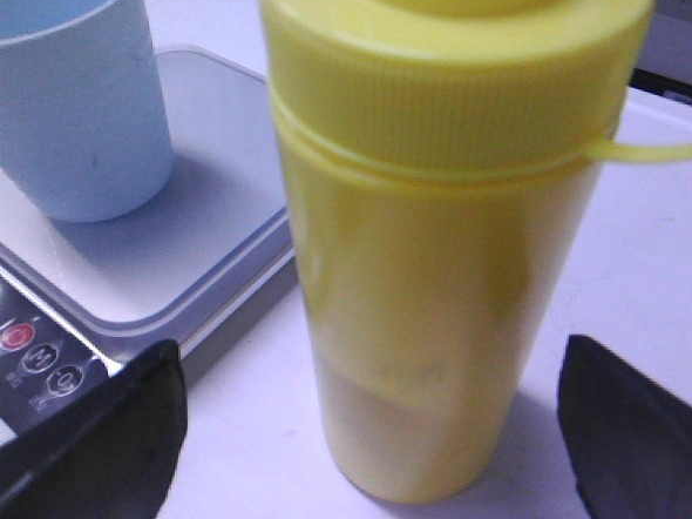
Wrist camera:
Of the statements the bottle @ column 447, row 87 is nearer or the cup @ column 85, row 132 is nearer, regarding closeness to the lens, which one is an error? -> The cup is nearer
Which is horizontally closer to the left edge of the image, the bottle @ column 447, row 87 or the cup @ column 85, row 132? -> The cup
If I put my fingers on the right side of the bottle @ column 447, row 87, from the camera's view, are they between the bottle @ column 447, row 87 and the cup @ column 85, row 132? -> No
